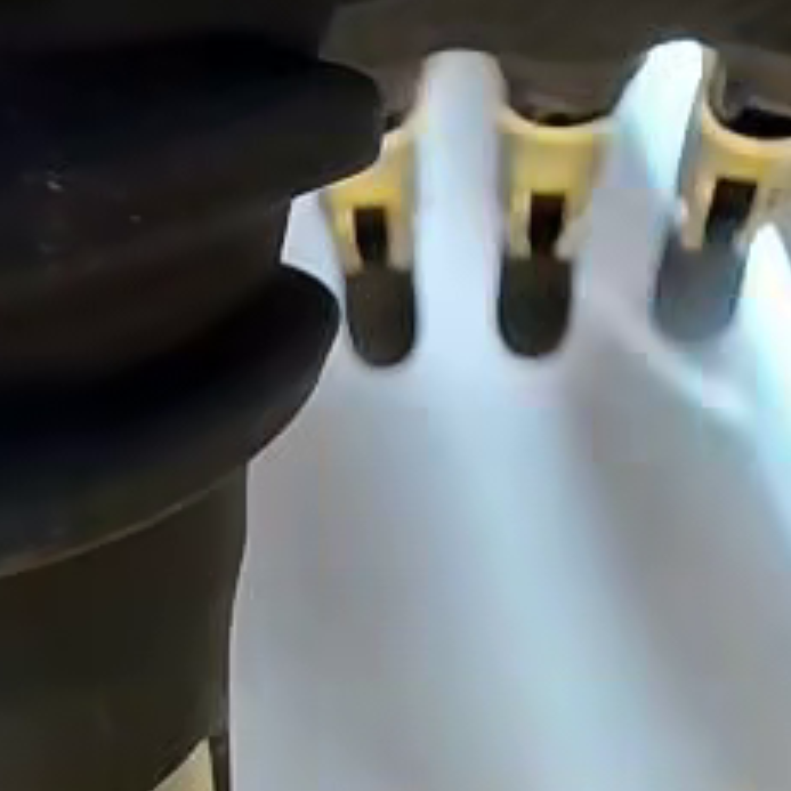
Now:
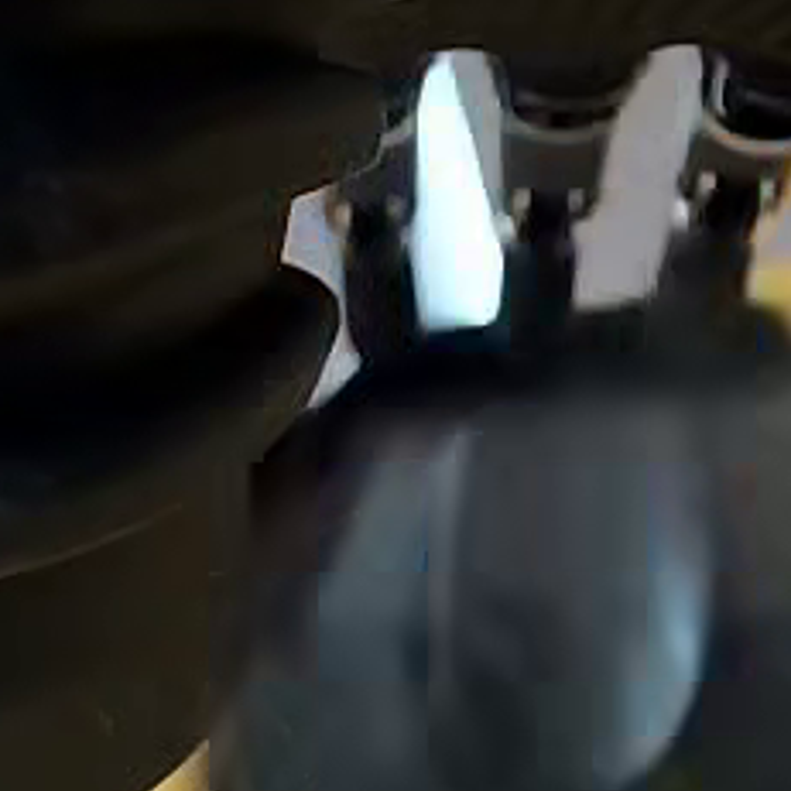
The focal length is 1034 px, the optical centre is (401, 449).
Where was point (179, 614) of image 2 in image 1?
on the gripper
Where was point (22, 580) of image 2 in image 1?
on the gripper
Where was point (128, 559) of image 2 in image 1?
on the gripper
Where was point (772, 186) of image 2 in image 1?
on the gripper
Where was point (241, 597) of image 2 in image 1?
on the gripper
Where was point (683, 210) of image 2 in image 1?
on the gripper
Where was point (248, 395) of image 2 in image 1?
on the gripper
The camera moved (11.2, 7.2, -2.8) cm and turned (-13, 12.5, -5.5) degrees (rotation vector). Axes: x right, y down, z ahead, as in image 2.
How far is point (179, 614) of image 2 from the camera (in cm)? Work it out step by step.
In image 1: it moves with the camera, so can't triangulate
Estimated depth ≈ 7.1 cm
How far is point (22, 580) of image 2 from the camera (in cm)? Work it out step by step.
In image 1: it moves with the camera, so can't triangulate
Estimated depth ≈ 6.3 cm
